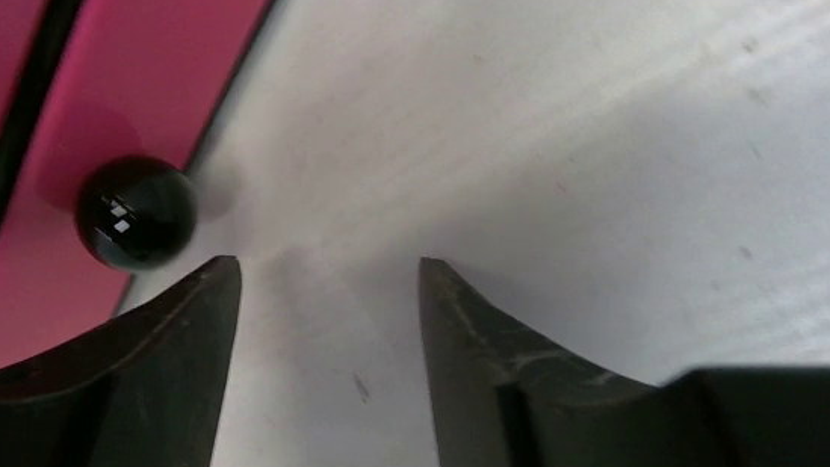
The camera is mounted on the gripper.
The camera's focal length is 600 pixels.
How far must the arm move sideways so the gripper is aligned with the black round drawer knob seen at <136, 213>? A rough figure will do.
Probably 45 mm to the left.
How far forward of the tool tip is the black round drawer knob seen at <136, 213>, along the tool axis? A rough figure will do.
Roughly 5 mm ahead of the tips.
